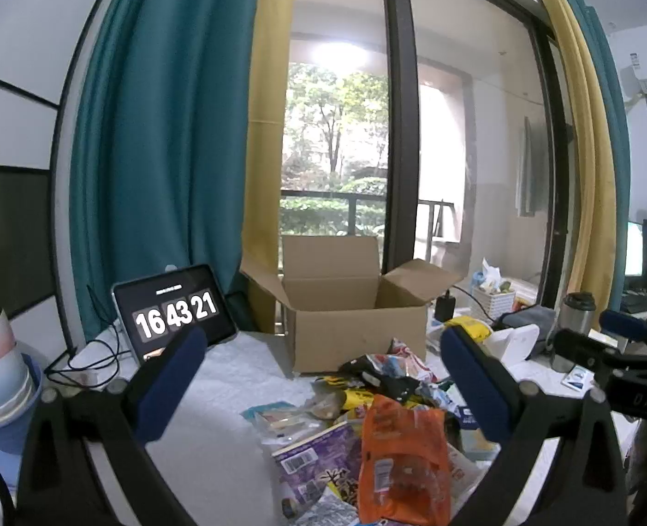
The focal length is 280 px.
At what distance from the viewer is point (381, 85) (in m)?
0.690

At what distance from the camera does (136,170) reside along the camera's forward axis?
0.442 m

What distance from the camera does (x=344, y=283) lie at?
732 millimetres

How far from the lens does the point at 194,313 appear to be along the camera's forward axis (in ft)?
1.732

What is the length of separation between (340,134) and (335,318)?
502 millimetres

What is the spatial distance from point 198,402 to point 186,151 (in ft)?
1.544

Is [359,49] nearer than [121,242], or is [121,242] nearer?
[121,242]

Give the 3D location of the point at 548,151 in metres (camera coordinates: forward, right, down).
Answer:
(0.866, 0.990, -0.466)

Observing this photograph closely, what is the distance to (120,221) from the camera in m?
0.471

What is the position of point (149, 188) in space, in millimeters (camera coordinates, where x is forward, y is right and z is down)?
(466, -344, -143)

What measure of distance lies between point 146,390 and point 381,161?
0.796 m

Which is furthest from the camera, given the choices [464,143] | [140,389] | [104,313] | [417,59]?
[464,143]

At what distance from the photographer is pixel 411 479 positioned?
19.2 cm

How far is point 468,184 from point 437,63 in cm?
42.6

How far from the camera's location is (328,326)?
1.576 feet

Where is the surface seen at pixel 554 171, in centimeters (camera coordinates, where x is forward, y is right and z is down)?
(79.0, 92.3, -34.4)

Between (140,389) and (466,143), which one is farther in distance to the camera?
(466,143)

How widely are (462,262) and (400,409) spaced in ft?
2.607

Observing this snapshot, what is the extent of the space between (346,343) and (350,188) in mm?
453

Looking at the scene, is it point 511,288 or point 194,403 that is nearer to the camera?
point 194,403

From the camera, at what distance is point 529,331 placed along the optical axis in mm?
468

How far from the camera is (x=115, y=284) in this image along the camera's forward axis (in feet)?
1.360

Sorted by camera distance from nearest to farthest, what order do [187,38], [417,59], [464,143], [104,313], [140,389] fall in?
1. [140,389]
2. [187,38]
3. [104,313]
4. [417,59]
5. [464,143]
